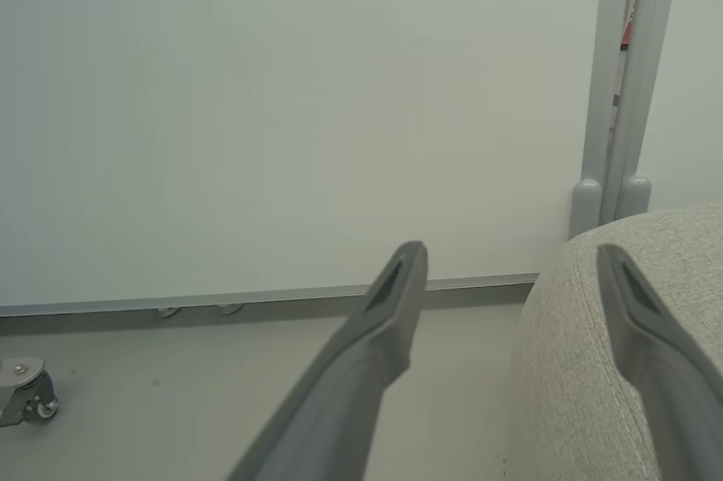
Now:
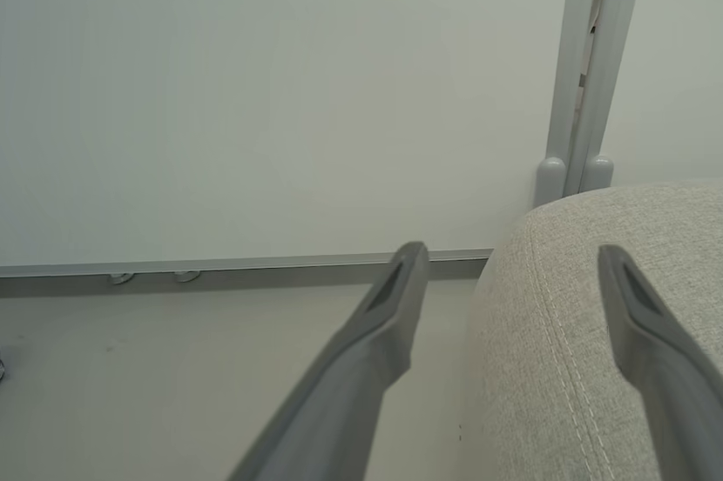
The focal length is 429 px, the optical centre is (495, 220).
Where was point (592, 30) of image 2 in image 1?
[624, 49]
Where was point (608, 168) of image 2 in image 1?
[645, 187]
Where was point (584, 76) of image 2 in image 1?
[617, 95]
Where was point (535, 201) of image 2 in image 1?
[572, 224]
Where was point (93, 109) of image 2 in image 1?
[141, 150]
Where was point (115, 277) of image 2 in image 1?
[161, 311]
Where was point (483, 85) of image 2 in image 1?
[516, 110]
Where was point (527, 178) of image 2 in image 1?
[562, 202]
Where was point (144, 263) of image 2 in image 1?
[189, 297]
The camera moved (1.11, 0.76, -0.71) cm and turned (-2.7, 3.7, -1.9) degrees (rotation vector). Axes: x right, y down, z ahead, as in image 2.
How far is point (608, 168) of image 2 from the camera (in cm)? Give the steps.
In image 1: (645, 187)
Lens distortion: small
Corrected for the turn = (645, 187) rotated by (2.7, -3.7, 1.9) degrees = (616, 172)
Parallax in x = 616 - 608 = 8 px, too small to triangulate
Depth by eye ≈ 60.0 cm
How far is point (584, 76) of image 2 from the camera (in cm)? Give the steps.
In image 1: (617, 95)
Lens distortion: small
Corrected for the turn = (617, 95) rotated by (2.7, -3.7, 1.9) degrees = (593, 79)
Parallax in x = 593 - 584 = 9 px, too small to triangulate
Depth by eye ≈ 53.7 cm
